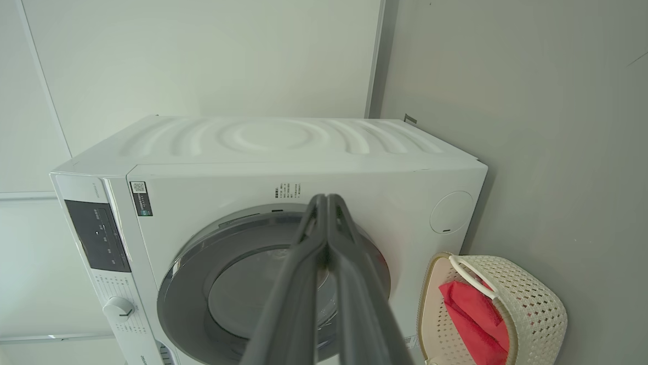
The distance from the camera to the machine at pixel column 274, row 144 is 42 centimeters.
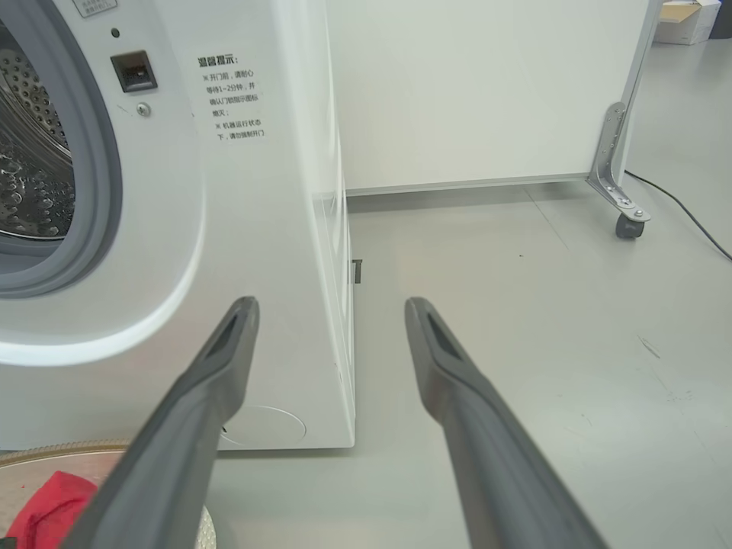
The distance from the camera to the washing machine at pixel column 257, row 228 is 24 centimeters.
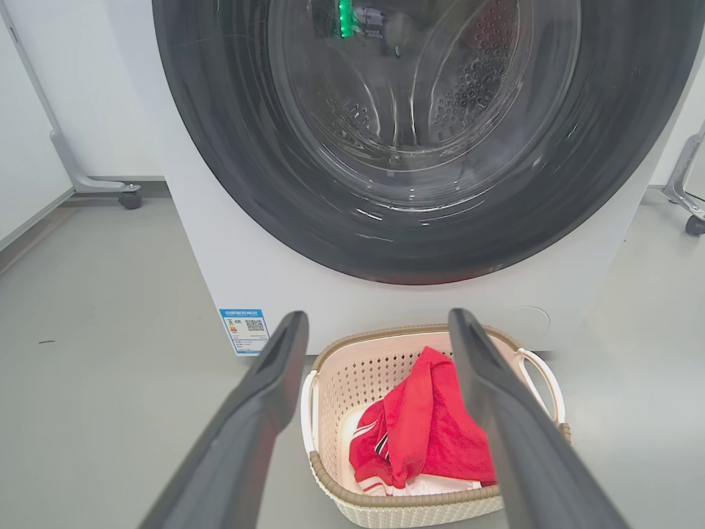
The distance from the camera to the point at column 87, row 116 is 99 centimeters.
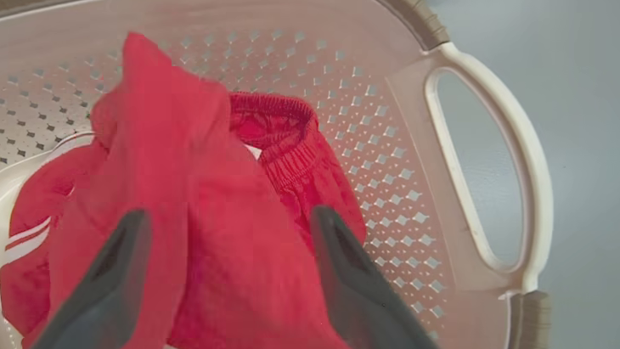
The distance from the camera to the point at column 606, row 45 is 44 centimeters.
